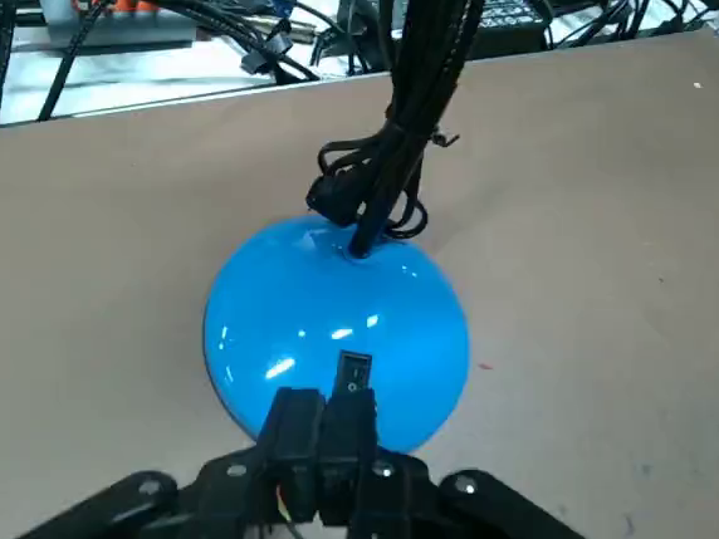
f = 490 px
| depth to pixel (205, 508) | 8.8 centimeters |
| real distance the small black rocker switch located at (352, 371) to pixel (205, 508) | 12.8 centimeters |
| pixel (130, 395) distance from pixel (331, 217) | 12.4 centimeters |
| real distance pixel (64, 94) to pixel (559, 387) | 35.1 centimeters |
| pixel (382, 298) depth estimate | 26.4 centimeters |
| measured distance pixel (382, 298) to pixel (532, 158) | 19.7 centimeters |
